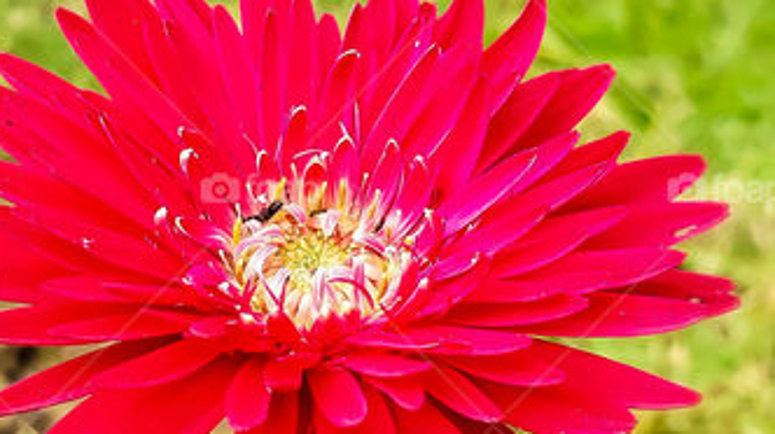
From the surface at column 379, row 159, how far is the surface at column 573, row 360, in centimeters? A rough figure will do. approximately 4 centimeters
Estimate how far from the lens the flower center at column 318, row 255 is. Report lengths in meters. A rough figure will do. approximately 0.23 meters
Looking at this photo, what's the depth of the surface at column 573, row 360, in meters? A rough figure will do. approximately 0.19 meters
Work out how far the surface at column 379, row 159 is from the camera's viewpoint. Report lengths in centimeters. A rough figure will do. approximately 22 centimeters
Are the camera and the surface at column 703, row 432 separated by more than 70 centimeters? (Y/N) N
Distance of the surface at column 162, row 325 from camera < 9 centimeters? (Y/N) N
